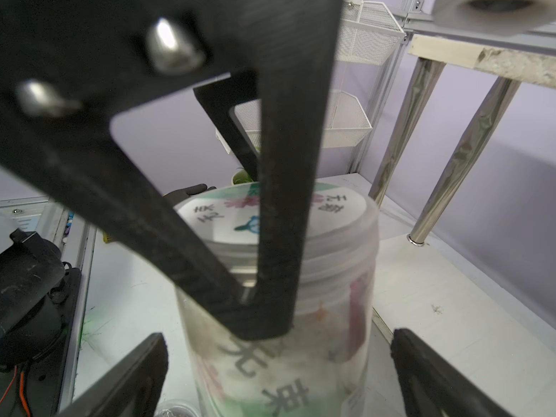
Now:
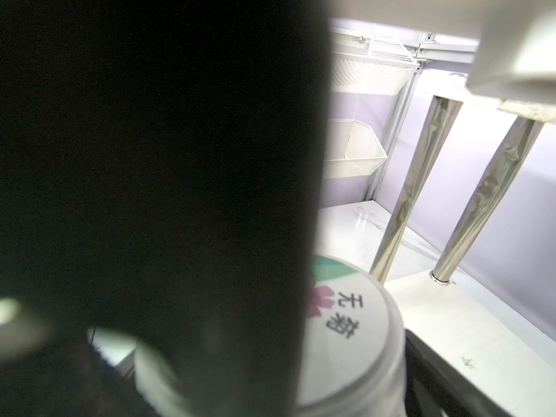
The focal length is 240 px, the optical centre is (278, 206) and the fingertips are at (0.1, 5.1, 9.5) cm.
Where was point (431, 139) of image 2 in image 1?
[414, 101]
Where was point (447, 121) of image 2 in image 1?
[429, 83]
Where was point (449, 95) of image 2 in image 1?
[433, 56]
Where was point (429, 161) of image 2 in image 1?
[411, 122]
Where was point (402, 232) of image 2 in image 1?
[383, 194]
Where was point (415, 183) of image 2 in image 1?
[397, 145]
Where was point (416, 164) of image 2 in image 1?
[399, 127]
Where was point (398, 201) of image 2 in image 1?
[380, 168]
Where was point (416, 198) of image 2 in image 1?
[397, 159]
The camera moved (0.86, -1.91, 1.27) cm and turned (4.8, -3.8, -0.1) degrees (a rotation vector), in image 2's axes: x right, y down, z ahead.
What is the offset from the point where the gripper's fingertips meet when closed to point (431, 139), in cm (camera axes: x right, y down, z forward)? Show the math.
In image 1: (414, 101)
Lens distortion: small, but non-square pixels can throw off triangulation
Estimated depth ≈ 22.9 cm
Right of the camera ≈ 14.7 cm
Down from the camera ≈ -6.0 cm
From the fingertips = (right, down, depth) − fingertips = (14.7, -6.0, 22.9) − (0.1, 5.1, 9.5) = (14.6, -11.1, 13.4) cm
Between the fingers? no
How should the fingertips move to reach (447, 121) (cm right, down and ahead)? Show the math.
In image 1: (429, 83)
Lens distortion: small, but non-square pixels can throw off triangulation
Estimated depth ≈ 21.8 cm
Right of the camera ≈ 15.5 cm
Down from the camera ≈ -7.2 cm
From the fingertips = (right, down, depth) − fingertips = (15.5, -7.2, 21.8) − (0.1, 5.1, 9.5) = (15.4, -12.3, 12.3) cm
Between the fingers? no
